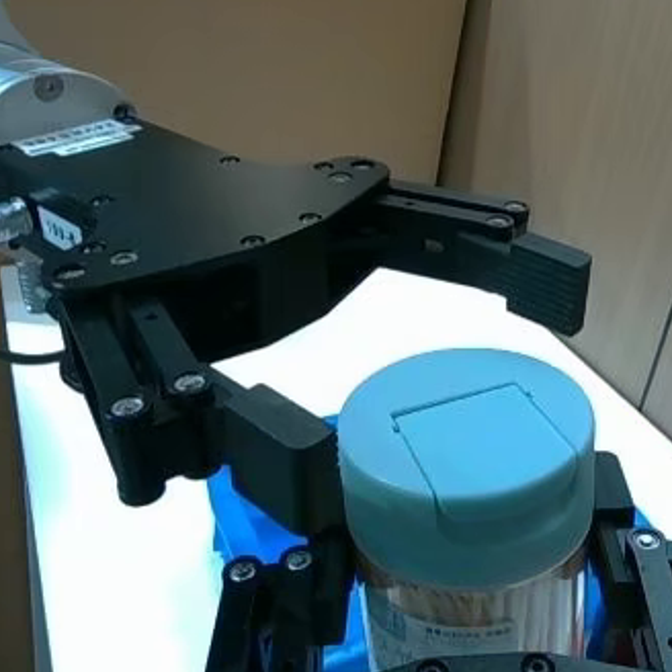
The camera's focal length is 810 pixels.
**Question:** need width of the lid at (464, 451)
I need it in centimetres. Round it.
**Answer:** 4 cm.

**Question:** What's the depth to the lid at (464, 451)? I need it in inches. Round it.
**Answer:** 5 in.

